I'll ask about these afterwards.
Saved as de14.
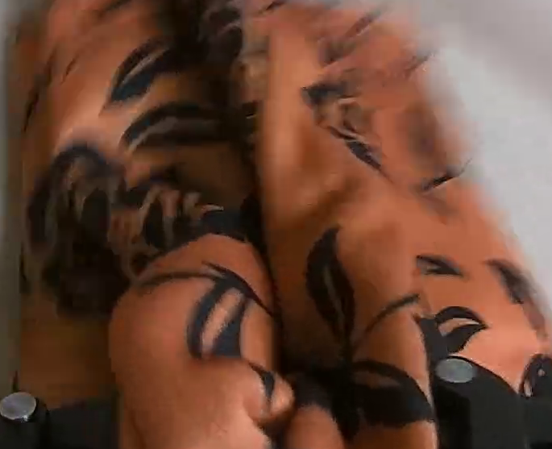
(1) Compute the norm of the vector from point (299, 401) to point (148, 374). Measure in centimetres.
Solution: 2.6 cm
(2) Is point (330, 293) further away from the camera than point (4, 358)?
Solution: no
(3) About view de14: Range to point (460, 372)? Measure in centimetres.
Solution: 8.3 cm
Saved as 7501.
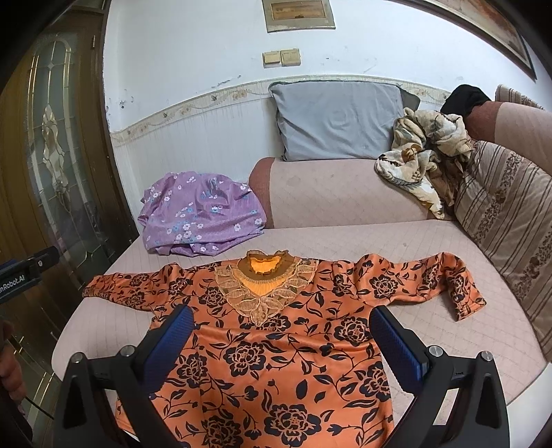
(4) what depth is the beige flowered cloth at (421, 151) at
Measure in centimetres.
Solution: 64.7 cm
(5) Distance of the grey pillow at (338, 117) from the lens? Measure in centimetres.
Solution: 74.2 cm
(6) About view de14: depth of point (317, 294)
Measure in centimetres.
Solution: 9.6 cm
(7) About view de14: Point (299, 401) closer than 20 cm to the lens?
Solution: yes
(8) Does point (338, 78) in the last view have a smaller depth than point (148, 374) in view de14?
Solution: no
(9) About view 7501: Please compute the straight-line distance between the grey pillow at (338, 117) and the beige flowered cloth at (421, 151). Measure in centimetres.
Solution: 36.8 cm
